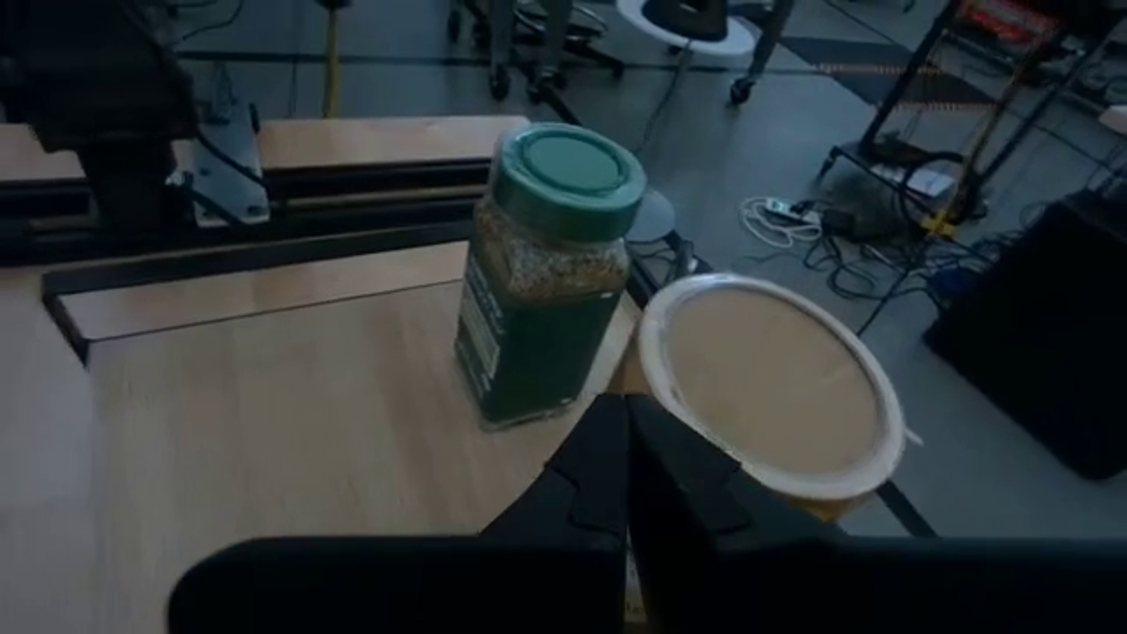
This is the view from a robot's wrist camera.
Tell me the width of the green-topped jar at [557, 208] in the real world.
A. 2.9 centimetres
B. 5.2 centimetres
B
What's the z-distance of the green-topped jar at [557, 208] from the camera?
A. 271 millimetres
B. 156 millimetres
B
